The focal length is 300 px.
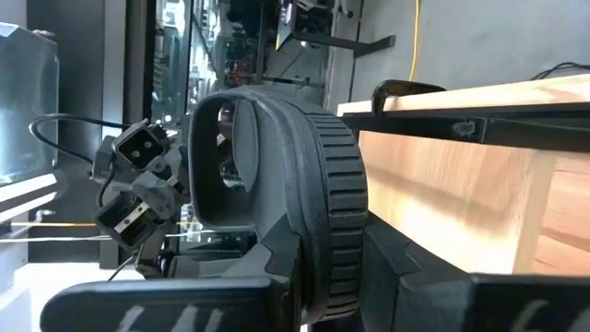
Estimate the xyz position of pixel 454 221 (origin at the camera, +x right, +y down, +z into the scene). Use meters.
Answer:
(0.091, 0.033, 0.175)

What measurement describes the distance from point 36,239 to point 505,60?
3826 mm

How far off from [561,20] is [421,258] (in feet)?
4.82

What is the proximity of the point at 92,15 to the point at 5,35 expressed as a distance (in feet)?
2.94

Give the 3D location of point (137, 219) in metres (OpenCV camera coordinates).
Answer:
(-0.203, 0.066, 0.369)

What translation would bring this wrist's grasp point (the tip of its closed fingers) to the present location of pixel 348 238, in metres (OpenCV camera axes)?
(0.003, 0.002, -0.026)

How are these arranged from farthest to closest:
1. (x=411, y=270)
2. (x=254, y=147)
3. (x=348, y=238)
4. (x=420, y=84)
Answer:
(x=420, y=84) → (x=254, y=147) → (x=348, y=238) → (x=411, y=270)

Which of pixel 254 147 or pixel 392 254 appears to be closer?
pixel 392 254

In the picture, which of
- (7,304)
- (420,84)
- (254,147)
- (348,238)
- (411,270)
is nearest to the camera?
(411,270)

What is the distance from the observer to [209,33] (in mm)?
3522

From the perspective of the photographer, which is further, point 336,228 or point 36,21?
point 36,21

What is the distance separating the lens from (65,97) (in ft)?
9.95

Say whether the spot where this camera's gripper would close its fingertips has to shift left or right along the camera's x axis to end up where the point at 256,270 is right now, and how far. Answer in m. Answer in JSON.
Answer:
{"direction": "left", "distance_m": 0.020}

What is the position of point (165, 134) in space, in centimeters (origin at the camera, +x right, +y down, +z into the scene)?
(-18.0, -4.3, 39.5)

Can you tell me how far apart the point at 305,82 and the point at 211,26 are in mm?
1293

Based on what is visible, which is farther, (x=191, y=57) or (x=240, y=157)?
(x=191, y=57)

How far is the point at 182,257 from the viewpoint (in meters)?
0.68

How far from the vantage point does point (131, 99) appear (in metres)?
3.25

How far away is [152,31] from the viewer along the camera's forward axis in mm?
3261

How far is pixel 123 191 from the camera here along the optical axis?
0.38 metres

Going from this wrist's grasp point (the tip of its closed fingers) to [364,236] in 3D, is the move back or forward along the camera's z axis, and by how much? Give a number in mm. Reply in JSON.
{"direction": "back", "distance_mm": 27}

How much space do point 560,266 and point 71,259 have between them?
170.94 inches

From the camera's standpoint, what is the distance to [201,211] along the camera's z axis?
0.16m

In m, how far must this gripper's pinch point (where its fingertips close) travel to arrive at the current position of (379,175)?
0.17

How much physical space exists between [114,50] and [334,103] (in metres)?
2.38

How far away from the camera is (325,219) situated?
0.08 metres

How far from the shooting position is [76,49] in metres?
2.99
